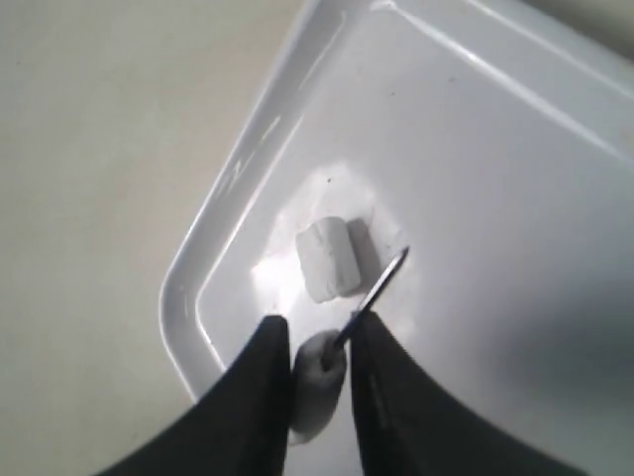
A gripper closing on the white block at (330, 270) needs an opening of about 20 mm.
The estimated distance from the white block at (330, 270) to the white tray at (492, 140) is 66 mm.
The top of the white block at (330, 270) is 17 mm above the work surface.
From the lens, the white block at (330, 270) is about 167 mm away.
